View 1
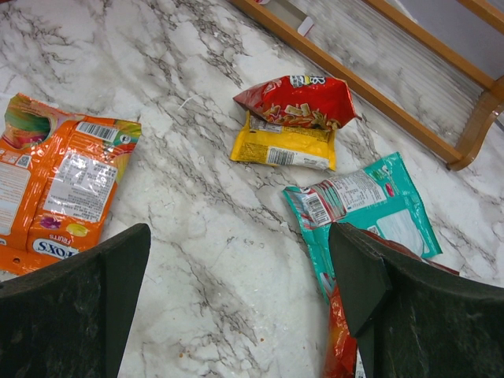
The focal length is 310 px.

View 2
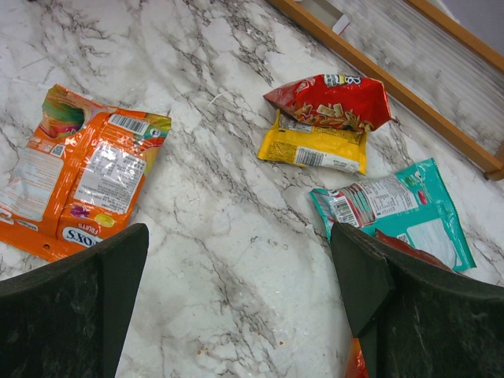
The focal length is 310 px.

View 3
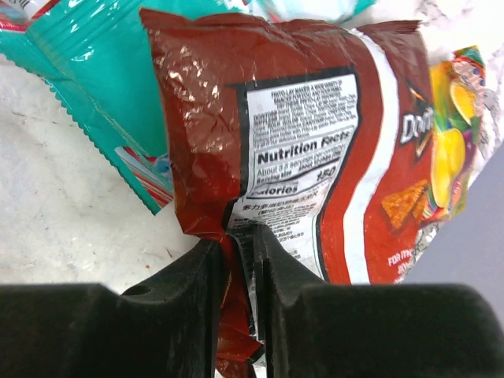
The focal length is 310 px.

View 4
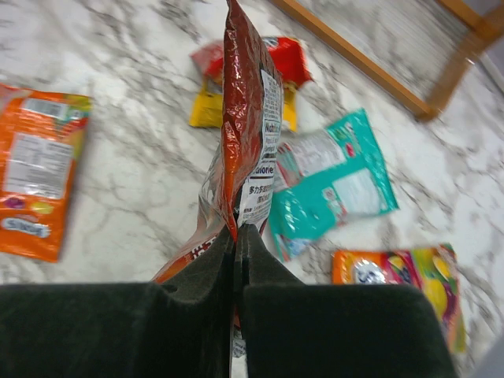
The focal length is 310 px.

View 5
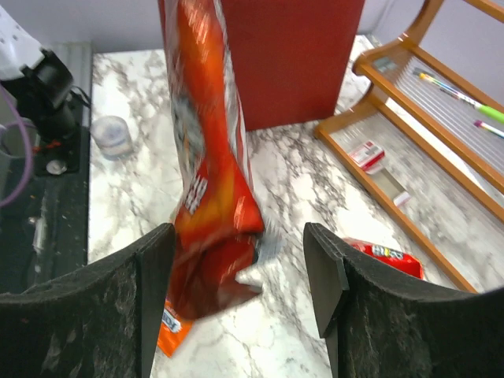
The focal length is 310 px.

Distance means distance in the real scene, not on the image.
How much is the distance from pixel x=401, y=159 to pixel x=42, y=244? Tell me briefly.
About 63.7 centimetres.
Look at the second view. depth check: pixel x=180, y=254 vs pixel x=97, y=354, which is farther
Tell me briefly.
Pixel x=180, y=254 sits farther back.
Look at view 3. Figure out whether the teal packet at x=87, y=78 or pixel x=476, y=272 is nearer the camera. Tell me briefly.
The teal packet at x=87, y=78 is nearer the lens.
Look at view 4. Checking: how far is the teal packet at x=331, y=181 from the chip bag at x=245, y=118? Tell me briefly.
Somewhere around 26.1 centimetres.
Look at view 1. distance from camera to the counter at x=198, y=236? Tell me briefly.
Around 33.6 centimetres.
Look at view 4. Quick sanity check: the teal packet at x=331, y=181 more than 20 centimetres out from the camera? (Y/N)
Y
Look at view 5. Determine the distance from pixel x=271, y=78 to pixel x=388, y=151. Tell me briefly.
I get 28.2 centimetres.
